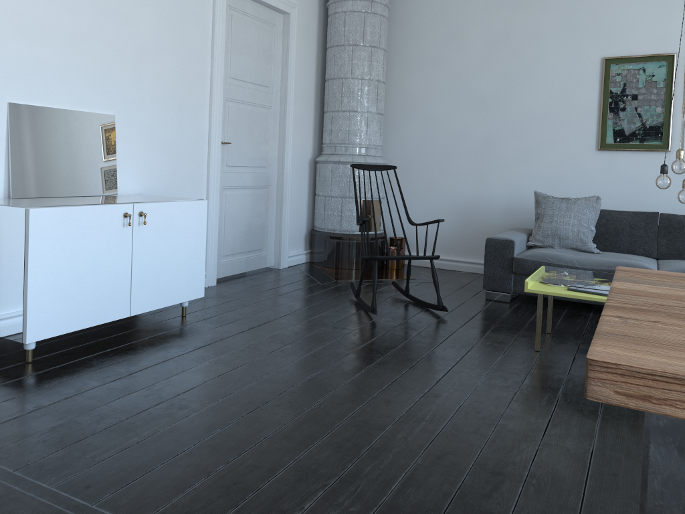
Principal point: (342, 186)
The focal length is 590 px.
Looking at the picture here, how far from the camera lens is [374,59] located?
568cm

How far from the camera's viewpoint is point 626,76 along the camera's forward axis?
5.09 meters

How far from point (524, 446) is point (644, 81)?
3.93m

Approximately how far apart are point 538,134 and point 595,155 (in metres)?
0.53

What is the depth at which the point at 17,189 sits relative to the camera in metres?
3.12

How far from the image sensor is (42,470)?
1822 millimetres

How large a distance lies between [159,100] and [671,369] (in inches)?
148

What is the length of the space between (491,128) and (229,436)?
13.9 ft

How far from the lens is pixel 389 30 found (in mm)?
6102

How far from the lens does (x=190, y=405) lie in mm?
2355

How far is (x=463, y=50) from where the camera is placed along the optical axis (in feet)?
18.9

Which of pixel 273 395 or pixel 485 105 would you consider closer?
pixel 273 395

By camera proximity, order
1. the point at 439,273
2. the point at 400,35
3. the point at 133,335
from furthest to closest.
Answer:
the point at 400,35, the point at 439,273, the point at 133,335

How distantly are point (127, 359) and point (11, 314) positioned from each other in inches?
22.1

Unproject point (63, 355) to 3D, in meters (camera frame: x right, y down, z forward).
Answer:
(-1.37, 0.82, 2.88)

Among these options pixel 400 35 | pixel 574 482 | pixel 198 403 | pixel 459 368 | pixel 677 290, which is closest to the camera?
pixel 677 290

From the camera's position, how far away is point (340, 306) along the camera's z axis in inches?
163

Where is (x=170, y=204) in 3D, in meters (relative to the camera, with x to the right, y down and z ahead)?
(-1.00, 0.10, 3.41)

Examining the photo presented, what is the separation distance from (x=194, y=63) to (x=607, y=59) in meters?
3.51

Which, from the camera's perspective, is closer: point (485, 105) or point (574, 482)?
point (574, 482)

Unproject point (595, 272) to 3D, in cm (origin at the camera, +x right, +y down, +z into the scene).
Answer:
(428, 145, 995)

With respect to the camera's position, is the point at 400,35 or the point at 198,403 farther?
the point at 400,35

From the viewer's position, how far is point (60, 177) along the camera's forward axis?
335 cm
